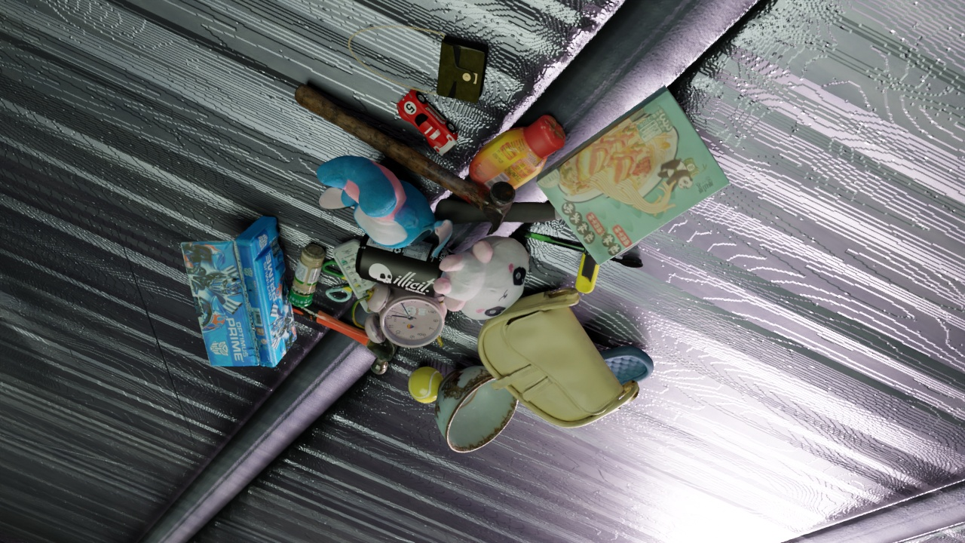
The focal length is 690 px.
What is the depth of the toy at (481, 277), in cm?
100.3
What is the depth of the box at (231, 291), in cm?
114.0
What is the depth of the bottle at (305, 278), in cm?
115.0
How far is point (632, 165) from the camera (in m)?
0.85
